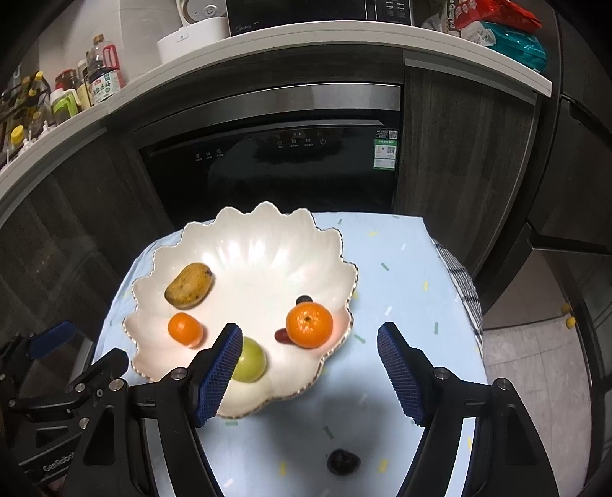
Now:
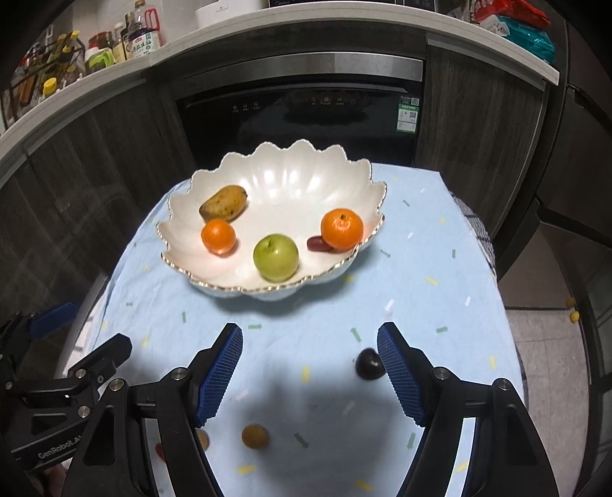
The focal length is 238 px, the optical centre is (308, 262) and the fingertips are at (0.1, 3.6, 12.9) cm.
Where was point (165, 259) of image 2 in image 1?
[135, 369]
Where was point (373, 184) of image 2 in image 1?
[344, 263]
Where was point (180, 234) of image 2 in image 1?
[148, 326]
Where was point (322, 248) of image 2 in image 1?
[290, 342]
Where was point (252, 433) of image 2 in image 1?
out of view
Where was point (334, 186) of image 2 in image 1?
[303, 260]
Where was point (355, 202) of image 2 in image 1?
[325, 281]
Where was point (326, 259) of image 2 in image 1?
[296, 354]
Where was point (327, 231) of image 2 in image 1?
[293, 333]
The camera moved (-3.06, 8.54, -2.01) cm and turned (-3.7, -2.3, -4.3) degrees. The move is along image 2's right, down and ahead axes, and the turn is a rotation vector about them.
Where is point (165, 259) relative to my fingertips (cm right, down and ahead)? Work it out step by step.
Match in image 1: (135, 369)
Lens distortion: too large to triangulate
Estimated depth ~ 20.5 cm
Right of the camera ~ -14.3 cm
Down from the camera ~ -0.3 cm
From the fingertips = (right, down, depth) - fingertips = (-14.3, -0.3, 20.5) - (0.1, 3.6, 12.9) = (-14.4, -3.9, 7.6) cm
Between the fingers? no
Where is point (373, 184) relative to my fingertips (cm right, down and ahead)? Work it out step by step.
Match in image 1: (344, 263)
Lens distortion: too large to triangulate
Estimated depth ~ 27.3 cm
Right of the camera ~ 8.0 cm
Down from the camera ~ -9.6 cm
From the fingertips = (right, down, depth) - fingertips = (8.0, -9.6, 27.3) - (0.1, 3.6, 12.9) = (7.9, -13.2, 14.4) cm
Between the fingers? no
